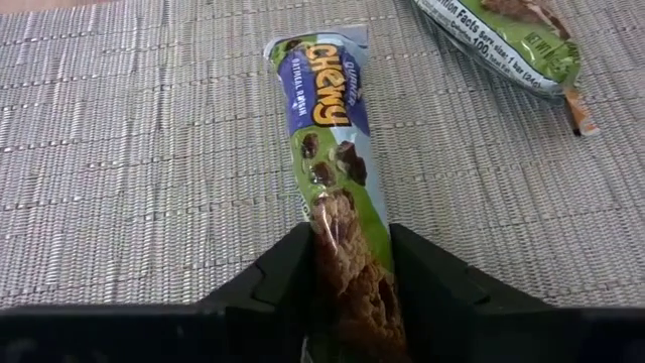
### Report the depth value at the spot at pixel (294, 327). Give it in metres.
approximately 0.077 m

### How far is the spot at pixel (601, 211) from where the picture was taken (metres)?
approximately 0.119 m

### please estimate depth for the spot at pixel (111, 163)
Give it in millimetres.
approximately 130 mm

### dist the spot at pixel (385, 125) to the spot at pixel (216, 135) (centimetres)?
approximately 6.9 cm

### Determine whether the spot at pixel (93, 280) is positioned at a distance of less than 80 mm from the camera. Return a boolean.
false

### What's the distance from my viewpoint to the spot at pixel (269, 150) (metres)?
approximately 0.130 m

